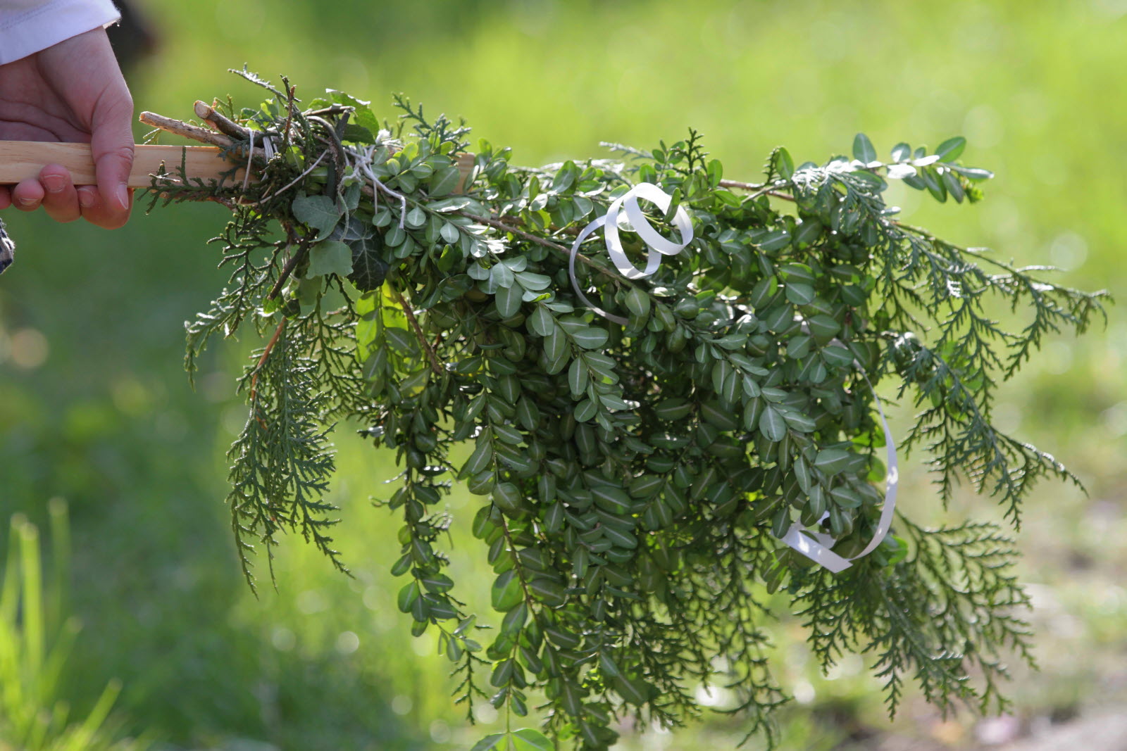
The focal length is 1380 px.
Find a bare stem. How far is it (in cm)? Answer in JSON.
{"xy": [186, 129], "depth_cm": 77.3}
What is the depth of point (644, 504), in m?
0.839
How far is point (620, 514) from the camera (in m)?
0.837
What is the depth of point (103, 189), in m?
0.788
